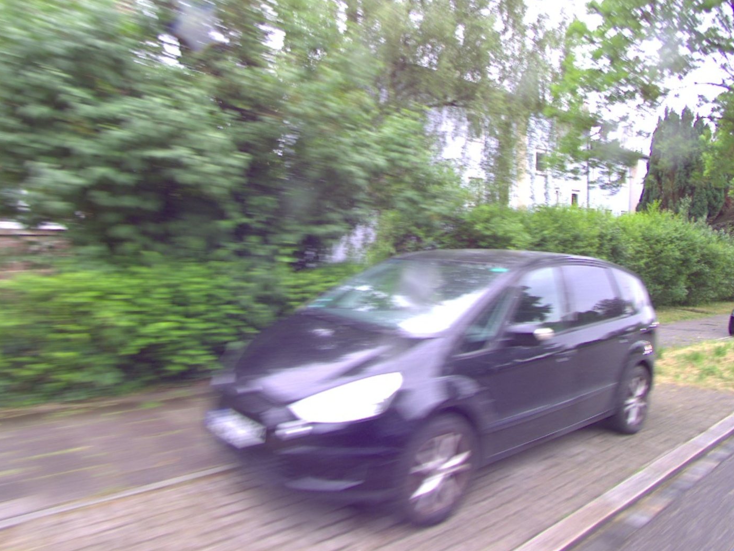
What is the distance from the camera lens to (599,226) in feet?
50.3

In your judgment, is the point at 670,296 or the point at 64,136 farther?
the point at 670,296

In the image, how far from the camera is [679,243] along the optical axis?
60.9 feet

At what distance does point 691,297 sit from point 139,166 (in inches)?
883

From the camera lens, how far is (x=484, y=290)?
3.54 meters

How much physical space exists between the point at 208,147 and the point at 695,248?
19233mm

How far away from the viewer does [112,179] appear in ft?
17.1

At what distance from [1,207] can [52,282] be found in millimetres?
1573

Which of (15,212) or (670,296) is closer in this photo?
(15,212)

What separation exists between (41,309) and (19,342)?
0.40 metres

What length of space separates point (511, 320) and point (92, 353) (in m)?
4.16

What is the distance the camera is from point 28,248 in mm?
5834

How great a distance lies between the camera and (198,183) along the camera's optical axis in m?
5.15

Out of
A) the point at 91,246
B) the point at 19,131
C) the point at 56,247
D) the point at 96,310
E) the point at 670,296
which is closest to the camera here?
the point at 96,310

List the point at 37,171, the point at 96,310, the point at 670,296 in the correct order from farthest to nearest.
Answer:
the point at 670,296, the point at 96,310, the point at 37,171

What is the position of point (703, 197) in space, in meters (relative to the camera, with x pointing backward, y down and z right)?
(-24.14, -3.35, 15.07)

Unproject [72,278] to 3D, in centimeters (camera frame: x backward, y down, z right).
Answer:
(-502, 3, -290)

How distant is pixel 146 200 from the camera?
6521mm

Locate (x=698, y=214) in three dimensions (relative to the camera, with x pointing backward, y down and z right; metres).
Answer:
(-24.21, -2.67, 14.91)

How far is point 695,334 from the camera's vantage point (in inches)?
486

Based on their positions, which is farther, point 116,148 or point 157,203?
point 157,203

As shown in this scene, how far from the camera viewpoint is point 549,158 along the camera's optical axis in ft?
32.8

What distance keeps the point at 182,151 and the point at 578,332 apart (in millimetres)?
3921
